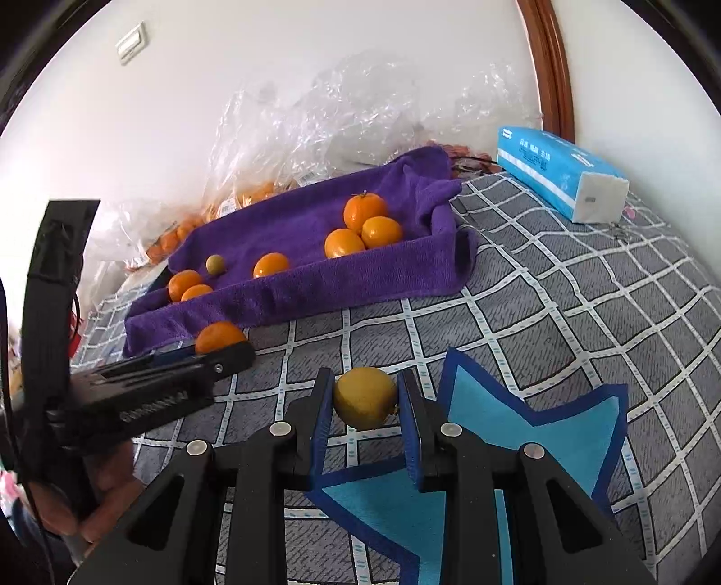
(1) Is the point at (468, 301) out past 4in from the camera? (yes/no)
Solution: yes
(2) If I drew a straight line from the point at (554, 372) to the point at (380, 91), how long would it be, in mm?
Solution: 339mm
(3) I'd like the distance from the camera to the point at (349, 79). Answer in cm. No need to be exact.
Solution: 24cm
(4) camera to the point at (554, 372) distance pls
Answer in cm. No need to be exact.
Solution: 12cm
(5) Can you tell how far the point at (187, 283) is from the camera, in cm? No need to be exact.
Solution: 25cm
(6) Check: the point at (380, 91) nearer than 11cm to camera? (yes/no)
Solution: no
